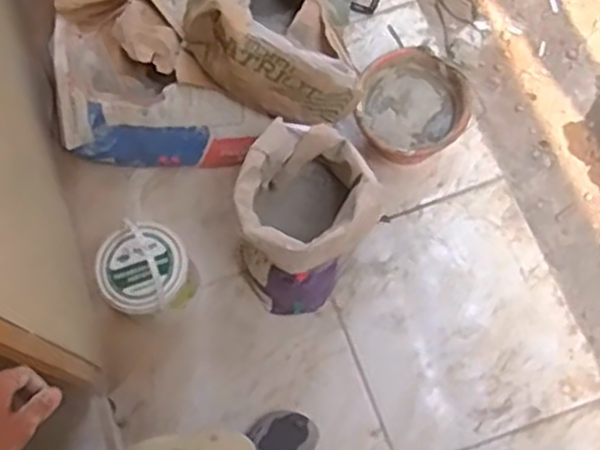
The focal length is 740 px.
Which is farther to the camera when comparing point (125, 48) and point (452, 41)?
point (452, 41)

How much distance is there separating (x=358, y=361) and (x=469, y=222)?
0.405 metres

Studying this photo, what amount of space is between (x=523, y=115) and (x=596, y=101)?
0.184 meters

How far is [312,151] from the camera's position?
147.0 centimetres

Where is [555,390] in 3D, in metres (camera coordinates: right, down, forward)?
(0.526, 0.342, 1.537)

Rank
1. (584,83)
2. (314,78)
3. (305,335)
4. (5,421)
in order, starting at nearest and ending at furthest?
(5,421) → (314,78) → (305,335) → (584,83)

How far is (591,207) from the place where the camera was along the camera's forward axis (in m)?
1.743

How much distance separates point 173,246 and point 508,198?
77.7cm

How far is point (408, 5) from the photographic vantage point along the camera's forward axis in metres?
1.938

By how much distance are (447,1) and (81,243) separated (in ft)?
3.726

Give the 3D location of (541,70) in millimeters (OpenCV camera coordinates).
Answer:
(618, -397, 1911)

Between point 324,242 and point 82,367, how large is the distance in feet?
1.810

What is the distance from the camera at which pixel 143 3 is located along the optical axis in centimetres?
172.9

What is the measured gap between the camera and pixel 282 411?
1.500m

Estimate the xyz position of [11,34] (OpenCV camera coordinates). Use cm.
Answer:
(-71.5, -47.1, 181.8)

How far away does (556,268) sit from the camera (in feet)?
5.507

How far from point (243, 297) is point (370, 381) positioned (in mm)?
333

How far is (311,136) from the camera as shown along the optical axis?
1.461m

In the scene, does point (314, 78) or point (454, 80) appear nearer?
point (314, 78)

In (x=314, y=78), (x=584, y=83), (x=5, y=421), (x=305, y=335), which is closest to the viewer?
(x=5, y=421)

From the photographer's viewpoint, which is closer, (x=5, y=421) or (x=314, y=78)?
(x=5, y=421)

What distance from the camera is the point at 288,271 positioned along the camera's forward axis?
56.10 inches

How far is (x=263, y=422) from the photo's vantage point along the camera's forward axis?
150.8 cm
